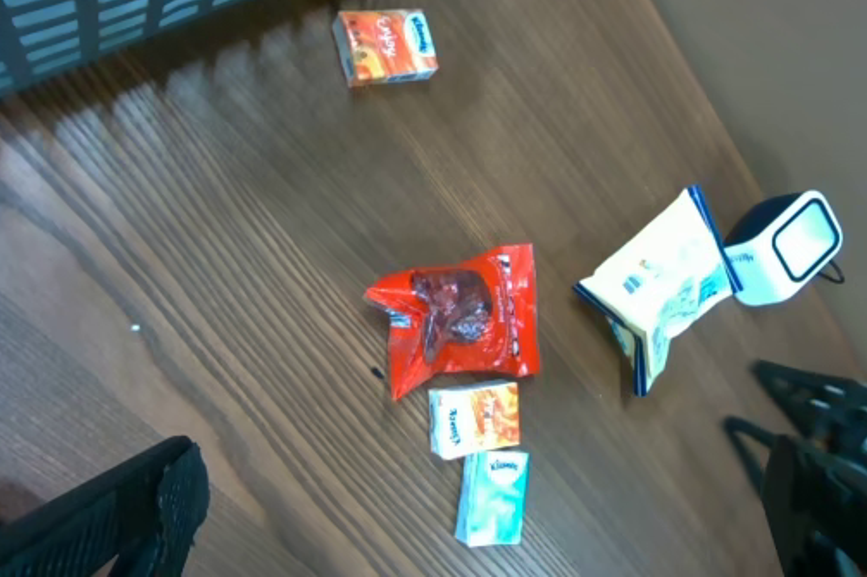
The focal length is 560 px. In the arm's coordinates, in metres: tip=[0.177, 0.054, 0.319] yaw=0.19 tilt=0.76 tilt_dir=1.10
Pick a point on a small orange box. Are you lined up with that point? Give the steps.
Small orange box: pixel (383, 37)
Going straight down, the gripper lands at: (237, 363)
Gap right in the picture ~ 0.087 m
Gap up in the picture ~ 0.252 m
Picture right, in the arm's axes = (cos(yaw), sin(yaw)) = (cos(0.19), sin(0.19)) = (0.982, 0.189)
Picture up, in the arm's axes = (-sin(yaw), cos(yaw)) = (-0.189, 0.982)
Move = gap right * picture right + gap up * picture up = 0.087 * (0.982, 0.189) + 0.252 * (-0.189, 0.982) = (0.038, 0.264) m
Goal = tip + move = (0.177, 0.054) + (0.038, 0.264) = (0.215, 0.318) m
Distance to move = sqrt(0.038**2 + 0.264**2) = 0.267 m
Lined up (within 0.02 m)? 0.267 >= 0.02, so no
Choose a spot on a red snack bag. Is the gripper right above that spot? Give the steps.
Red snack bag: pixel (462, 309)
Going straight down, the gripper lands at: (237, 363)
Gap right in the picture ~ 0.151 m
Gap up in the picture ~ 0.041 m
Picture right, in the arm's axes = (cos(yaw), sin(yaw)) = (cos(0.19), sin(0.19)) = (0.982, 0.189)
Picture up, in the arm's axes = (-sin(yaw), cos(yaw)) = (-0.189, 0.982)
Move = gap right * picture right + gap up * picture up = 0.151 * (0.982, 0.189) + 0.041 * (-0.189, 0.982) = (0.141, 0.069) m
Goal = tip + move = (0.177, 0.054) + (0.141, 0.069) = (0.318, 0.123) m
Distance to move = sqrt(0.141**2 + 0.069**2) = 0.157 m
Lined up (within 0.02 m)? 0.157 >= 0.02, so no
